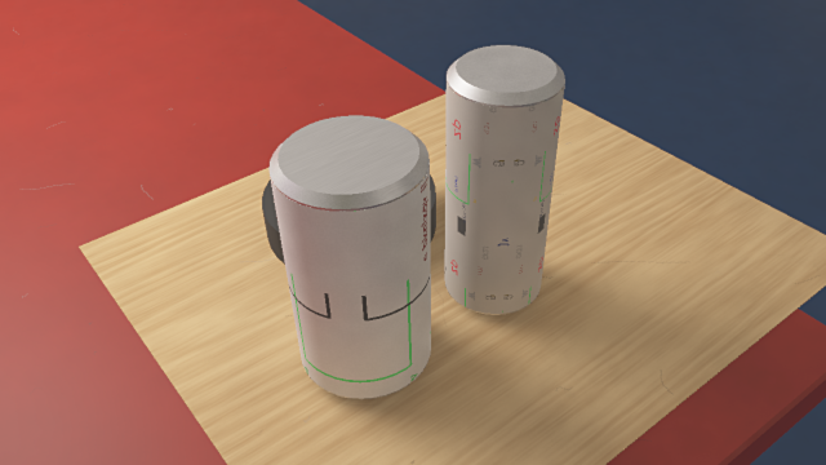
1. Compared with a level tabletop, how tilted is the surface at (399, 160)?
0 degrees.
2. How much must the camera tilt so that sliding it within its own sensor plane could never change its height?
51 degrees.
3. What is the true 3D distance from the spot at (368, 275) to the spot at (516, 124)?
9 centimetres.
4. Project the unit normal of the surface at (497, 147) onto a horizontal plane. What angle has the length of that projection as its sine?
90 degrees.
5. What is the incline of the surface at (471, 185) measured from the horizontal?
90 degrees.
